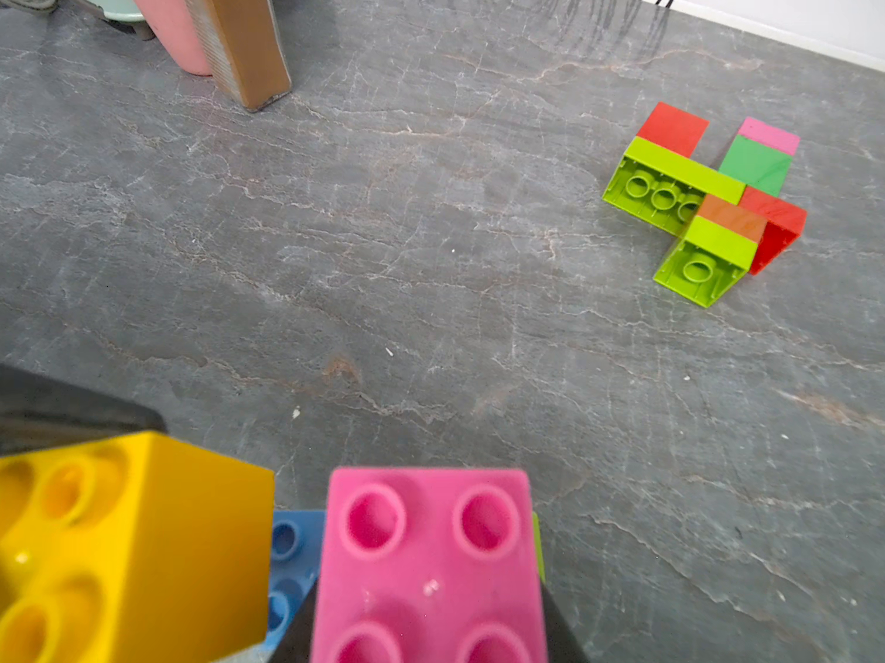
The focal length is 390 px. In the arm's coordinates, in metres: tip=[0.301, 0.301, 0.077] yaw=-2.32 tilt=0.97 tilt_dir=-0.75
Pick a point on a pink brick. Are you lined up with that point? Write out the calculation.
Pink brick: pixel (427, 579)
Going straight down, the gripper lands at: (427, 568)
Error right in the picture ≈ -0.001 m
Error up in the picture ≈ -0.002 m
Picture right, in the arm's axes = (cos(yaw), sin(yaw)) = (cos(-2.32), sin(-2.32)) = (-0.681, -0.732)
Picture up, in the arm's axes = (-sin(yaw), cos(yaw)) = (0.732, -0.681)
Move = error right × picture right + error up × picture up = -0.001 × (-0.681, -0.732) + (-0.002) × (0.732, -0.681) = (-0.001, 0.002) m
Goal = tip + move = (0.301, 0.301) + (-0.001, 0.002) = (0.300, 0.303) m
Length of the move = √((-0.001)² + 0.002²) = 0.002 m
Lined up (within 0.02 m)? 0.002 < 0.02, so yes
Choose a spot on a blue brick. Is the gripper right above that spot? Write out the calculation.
Blue brick: pixel (291, 559)
Going straight down, the gripper lands at: (427, 568)
Error right in the picture ≈ -0.037 m
Error up in the picture ≈ 0.001 m
Picture right, in the arm's axes = (cos(yaw), sin(yaw)) = (cos(-2.32), sin(-2.32)) = (-0.681, -0.732)
Picture up, in the arm's axes = (-sin(yaw), cos(yaw)) = (0.732, -0.681)
Move = error right × picture right + error up × picture up = -0.037 × (-0.681, -0.732) + 0.001 × (0.732, -0.681) = (0.026, 0.026) m
Goal = tip + move = (0.301, 0.301) + (0.026, 0.026) = (0.327, 0.327) m
Length of the move = √(0.026² + 0.026²) = 0.037 m
Lined up (within 0.02 m)? 0.037 ≥ 0.02, so no
